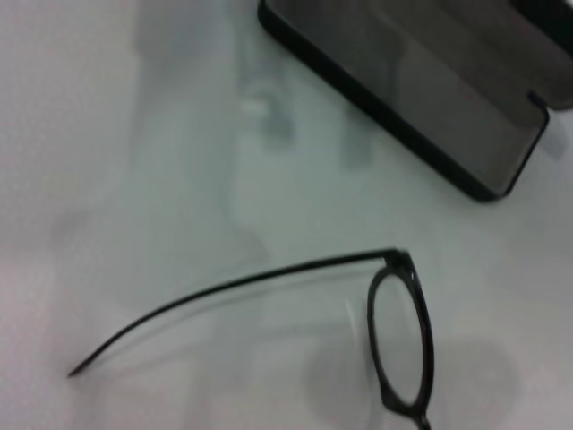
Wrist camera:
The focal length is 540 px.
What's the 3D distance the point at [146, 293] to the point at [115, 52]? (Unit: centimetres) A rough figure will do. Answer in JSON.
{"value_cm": 11}

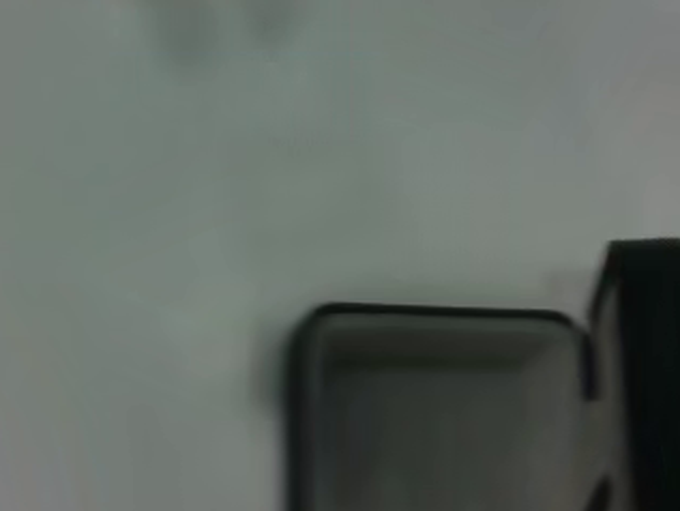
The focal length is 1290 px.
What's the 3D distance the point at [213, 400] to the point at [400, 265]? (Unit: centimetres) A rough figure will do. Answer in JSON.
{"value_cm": 5}

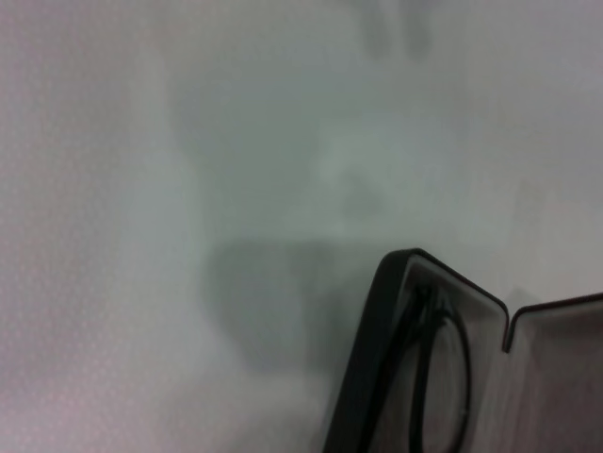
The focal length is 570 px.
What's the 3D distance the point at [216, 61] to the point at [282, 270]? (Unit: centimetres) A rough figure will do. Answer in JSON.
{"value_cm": 8}

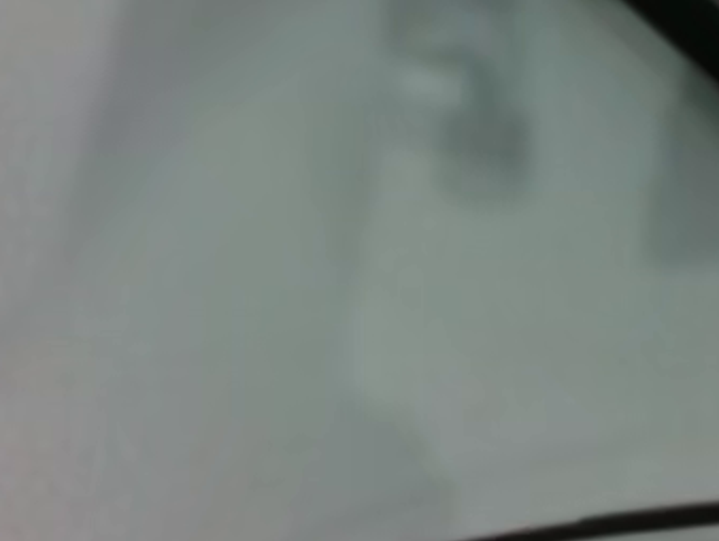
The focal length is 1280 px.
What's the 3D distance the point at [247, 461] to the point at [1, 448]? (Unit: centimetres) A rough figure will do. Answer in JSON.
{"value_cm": 4}

